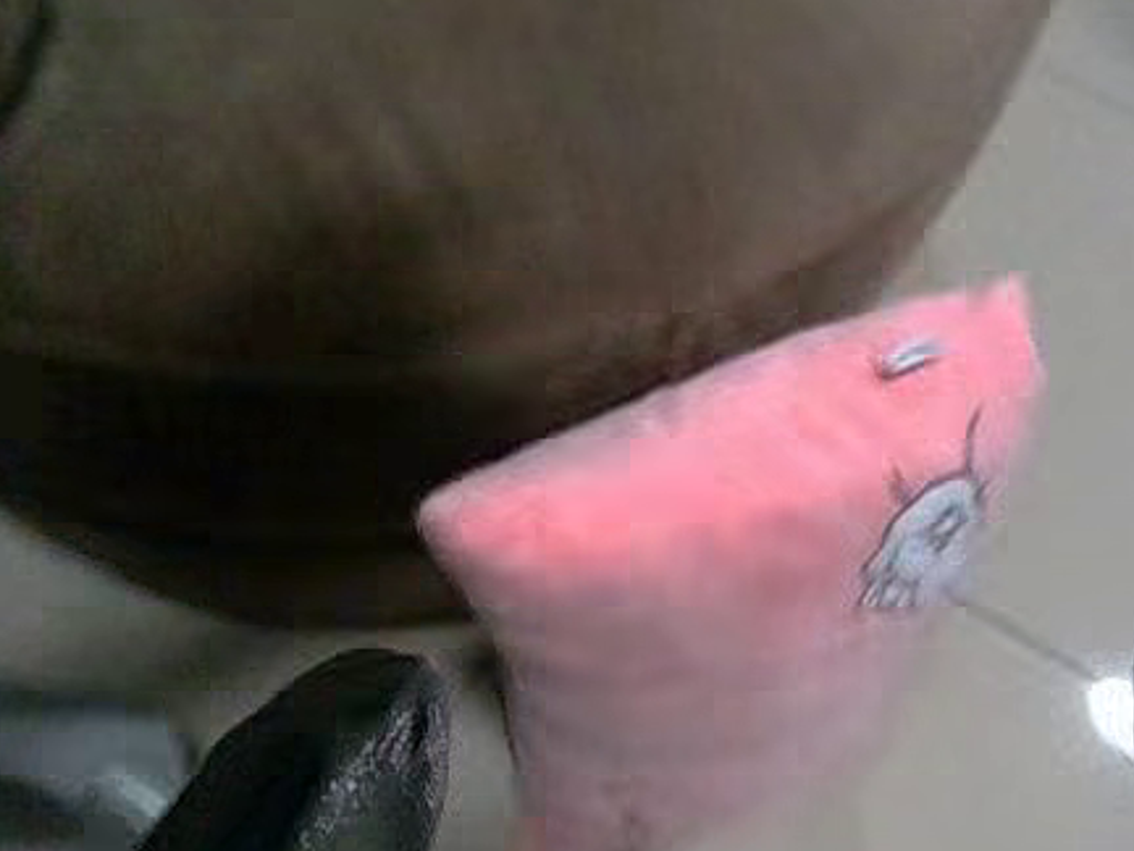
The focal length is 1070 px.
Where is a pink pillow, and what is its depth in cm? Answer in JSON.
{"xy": [704, 571], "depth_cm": 42.9}
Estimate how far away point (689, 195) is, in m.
0.474
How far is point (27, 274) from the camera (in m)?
0.403
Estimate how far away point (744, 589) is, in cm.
44.4
